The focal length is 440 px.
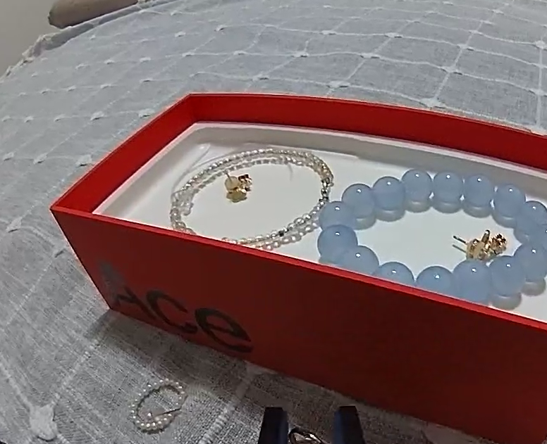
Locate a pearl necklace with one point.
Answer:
(240,209)

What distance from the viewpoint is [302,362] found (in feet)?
0.423

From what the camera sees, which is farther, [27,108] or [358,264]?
[27,108]

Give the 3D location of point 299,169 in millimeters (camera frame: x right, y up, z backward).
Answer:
(10, 21, -173)

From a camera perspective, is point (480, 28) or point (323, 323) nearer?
point (323, 323)

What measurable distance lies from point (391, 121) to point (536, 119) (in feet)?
0.505

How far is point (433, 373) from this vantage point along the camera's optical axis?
0.101 m

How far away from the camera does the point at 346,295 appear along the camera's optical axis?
0.323ft

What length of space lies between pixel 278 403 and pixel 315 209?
6.7cm

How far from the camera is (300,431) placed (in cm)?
12.4

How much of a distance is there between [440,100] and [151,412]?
0.257 metres

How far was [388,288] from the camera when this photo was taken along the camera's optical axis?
9.0 cm

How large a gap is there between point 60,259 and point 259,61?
258mm

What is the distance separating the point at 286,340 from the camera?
0.126 m

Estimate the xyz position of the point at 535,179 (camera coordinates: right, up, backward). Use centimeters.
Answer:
(9.3, 1.9, -13.6)

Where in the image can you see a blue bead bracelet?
(445, 230)

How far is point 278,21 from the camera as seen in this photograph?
0.501 metres

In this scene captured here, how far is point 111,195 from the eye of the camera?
171mm

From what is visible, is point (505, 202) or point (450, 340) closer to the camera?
point (450, 340)
